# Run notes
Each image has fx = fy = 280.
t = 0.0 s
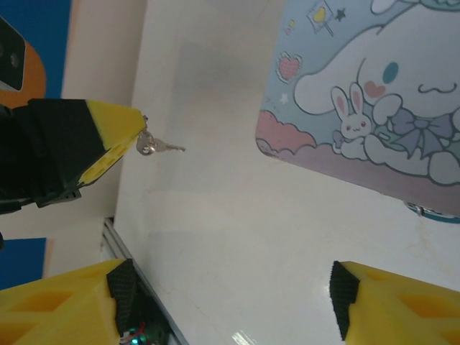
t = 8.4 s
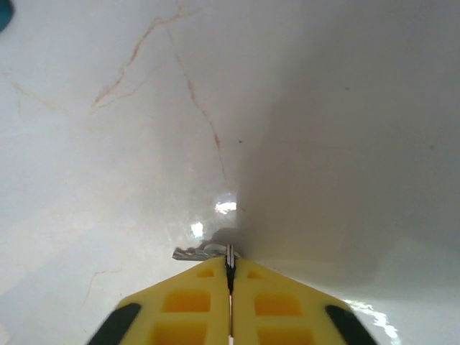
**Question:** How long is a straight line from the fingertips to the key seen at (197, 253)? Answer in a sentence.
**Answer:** The distance from the fingertips to the key seen at (197, 253) is 18 mm.

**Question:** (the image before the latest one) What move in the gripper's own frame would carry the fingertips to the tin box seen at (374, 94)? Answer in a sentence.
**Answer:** Getting the fingertips onto the tin box seen at (374, 94) requires moving 58 mm to the right, 49 mm up and 49 mm forward.

